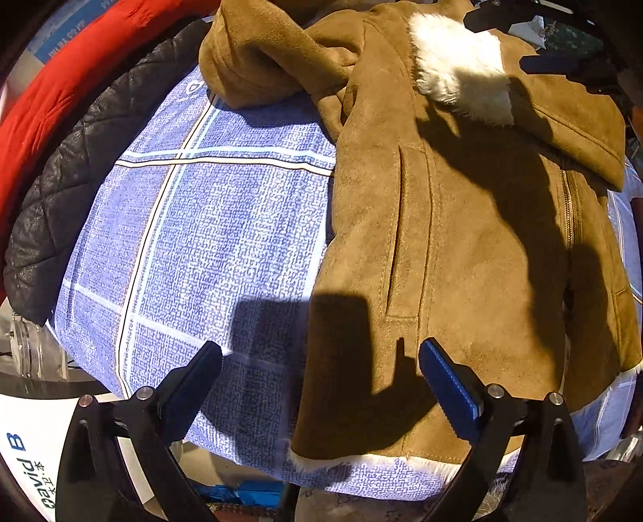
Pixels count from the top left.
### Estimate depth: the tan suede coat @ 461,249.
5.8 in

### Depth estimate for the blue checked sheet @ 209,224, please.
7.4 in

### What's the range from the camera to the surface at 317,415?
5.0 in

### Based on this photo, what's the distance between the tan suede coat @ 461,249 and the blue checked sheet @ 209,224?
7.6 in

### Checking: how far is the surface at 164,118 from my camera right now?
8.4 in

